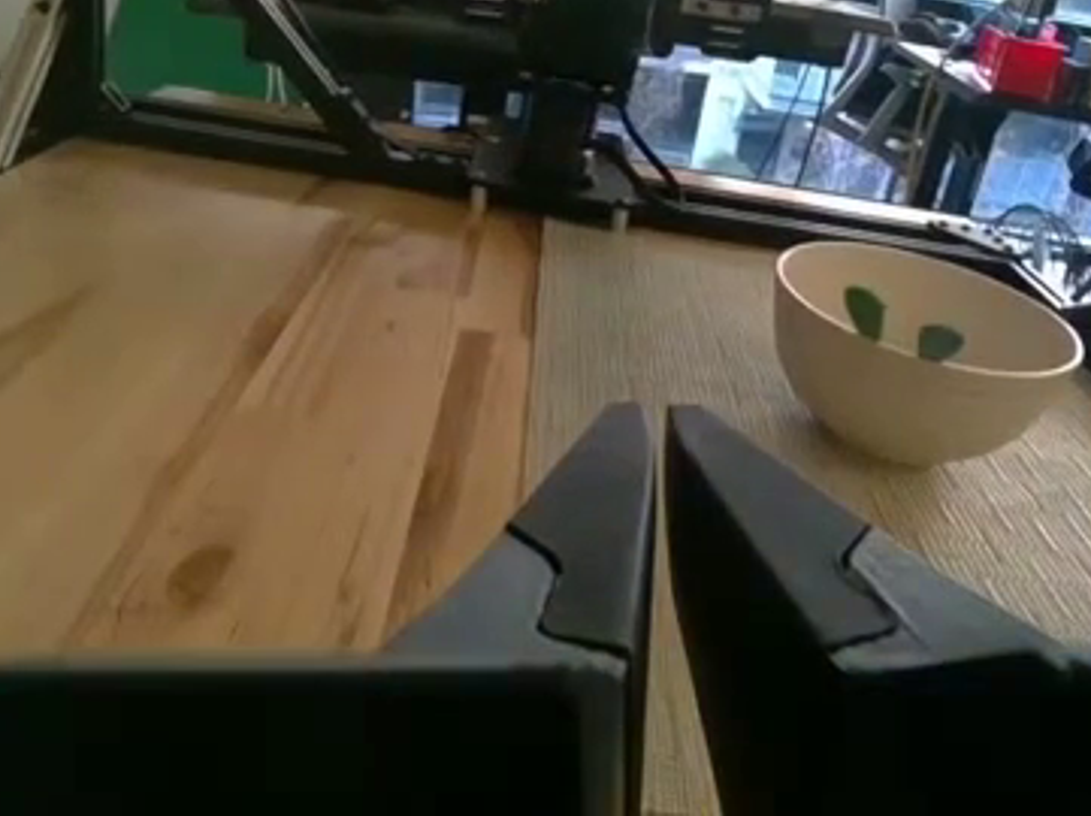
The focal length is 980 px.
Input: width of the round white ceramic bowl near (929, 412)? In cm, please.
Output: I'd estimate 12.7 cm.
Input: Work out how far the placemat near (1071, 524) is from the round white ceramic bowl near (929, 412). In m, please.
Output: Looks like 0.100 m.
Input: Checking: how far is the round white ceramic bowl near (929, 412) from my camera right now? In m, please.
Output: The round white ceramic bowl near (929, 412) sits about 0.437 m away.
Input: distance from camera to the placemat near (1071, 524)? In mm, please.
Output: Roughly 463 mm from the viewpoint.
